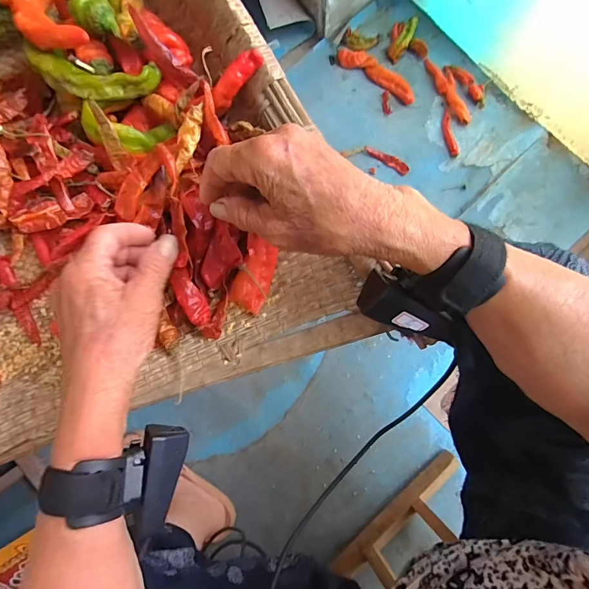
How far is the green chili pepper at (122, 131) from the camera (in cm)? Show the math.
Edges: (81, 109), (174, 135)
Physical span ≈ 8.6 cm
Apparent span = √((174 - 81)² + (135 - 109)²) = 97 px
Focal length ≈ 380 px
Depth = focal length · physical span / apparent span = 380 · 8.6 / 97 = 33.7 cm
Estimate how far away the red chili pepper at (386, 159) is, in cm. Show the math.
Edges: (365, 146), (408, 172)
Physical span ≈ 10.5 cm
Apparent span = √((408 - 365)² + (172 - 146)²) = 50 px
Depth = focal length · physical span / apparent span = 380 · 10.5 / 50 = 79.8 cm
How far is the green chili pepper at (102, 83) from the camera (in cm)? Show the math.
Edges: (26, 56), (161, 76)
Physical span ≈ 11.7 cm
Apparent span = √((161 - 26)² + (76 - 56)²) = 136 px
Depth = focal length · physical span / apparent span = 380 · 11.7 / 136 = 32.7 cm
